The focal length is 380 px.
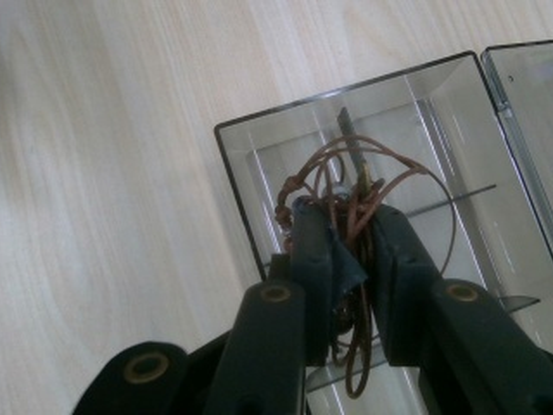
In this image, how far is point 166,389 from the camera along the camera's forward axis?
0.053m

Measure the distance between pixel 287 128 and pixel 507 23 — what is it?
6.01 inches

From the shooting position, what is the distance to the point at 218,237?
20.0 centimetres

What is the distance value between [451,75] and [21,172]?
0.226m

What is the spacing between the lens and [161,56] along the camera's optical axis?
0.212 m

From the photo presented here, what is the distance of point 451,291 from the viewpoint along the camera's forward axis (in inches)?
2.65

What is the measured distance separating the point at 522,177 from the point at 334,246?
119 millimetres

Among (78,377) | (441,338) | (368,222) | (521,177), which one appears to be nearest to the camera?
(441,338)

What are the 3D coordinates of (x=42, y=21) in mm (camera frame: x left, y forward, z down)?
(126, 215, -101)

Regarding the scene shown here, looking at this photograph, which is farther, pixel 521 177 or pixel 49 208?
pixel 49 208

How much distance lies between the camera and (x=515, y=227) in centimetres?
19.6

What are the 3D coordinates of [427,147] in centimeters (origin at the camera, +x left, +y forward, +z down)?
(-8.5, 20.3, -3.3)

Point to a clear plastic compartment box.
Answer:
(246, 173)

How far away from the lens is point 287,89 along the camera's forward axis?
0.208 metres

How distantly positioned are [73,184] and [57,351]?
0.276 feet

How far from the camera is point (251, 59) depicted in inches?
8.29

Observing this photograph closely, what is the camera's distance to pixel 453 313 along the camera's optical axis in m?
0.061

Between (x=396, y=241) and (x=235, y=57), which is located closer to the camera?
(x=396, y=241)
